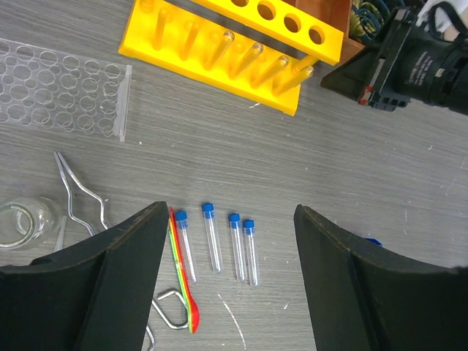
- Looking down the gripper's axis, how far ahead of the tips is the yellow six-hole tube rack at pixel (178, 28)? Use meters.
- 0.268 meters
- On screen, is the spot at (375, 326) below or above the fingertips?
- below
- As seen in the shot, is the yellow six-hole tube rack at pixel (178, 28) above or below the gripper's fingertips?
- above
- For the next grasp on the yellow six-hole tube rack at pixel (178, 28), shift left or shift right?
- left
